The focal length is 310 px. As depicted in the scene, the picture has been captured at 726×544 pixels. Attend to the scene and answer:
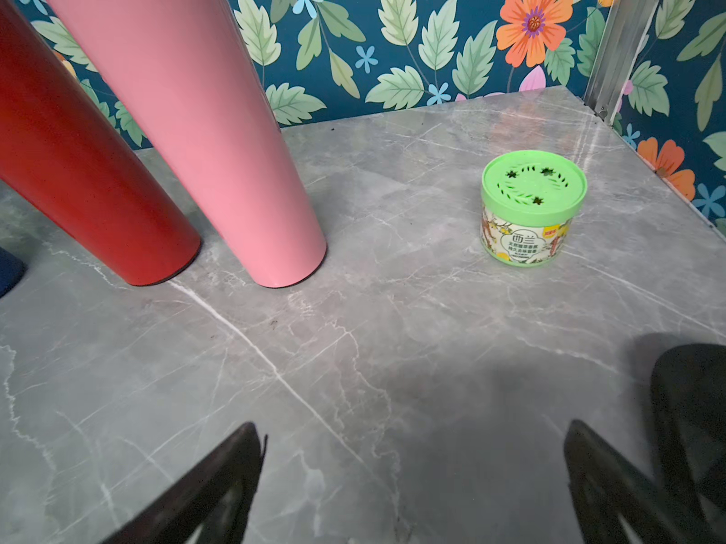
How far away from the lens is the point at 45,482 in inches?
7.77

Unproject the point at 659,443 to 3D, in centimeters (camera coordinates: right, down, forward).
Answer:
(14.4, 7.8, 13.1)

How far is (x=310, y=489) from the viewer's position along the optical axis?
0.161 m

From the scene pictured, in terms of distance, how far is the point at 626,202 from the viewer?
23.0 centimetres

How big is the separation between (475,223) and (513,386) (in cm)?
13.2

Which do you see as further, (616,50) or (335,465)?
(616,50)

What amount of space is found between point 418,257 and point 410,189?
0.286ft

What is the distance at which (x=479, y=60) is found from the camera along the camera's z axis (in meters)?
0.364

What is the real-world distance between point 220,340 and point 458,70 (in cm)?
38.9

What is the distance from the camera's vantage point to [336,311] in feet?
0.742

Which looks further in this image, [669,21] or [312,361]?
[669,21]

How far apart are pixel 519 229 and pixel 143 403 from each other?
26.2 cm

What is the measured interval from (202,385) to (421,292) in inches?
6.09

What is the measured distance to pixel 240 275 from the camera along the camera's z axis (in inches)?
10.62

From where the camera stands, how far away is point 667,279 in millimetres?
182

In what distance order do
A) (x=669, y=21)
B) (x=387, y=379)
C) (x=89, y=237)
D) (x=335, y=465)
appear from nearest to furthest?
(x=335, y=465), (x=387, y=379), (x=89, y=237), (x=669, y=21)

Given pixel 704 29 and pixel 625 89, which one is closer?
pixel 704 29

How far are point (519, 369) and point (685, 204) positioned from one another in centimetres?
20.8

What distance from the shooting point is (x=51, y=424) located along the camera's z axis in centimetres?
22.0

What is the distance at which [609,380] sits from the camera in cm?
15.5

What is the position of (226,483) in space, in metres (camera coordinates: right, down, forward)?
(-0.032, 0.048, 0.081)

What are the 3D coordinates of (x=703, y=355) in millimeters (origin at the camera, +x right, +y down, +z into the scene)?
(180, 41, 139)

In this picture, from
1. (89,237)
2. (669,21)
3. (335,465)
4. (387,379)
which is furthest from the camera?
(669,21)
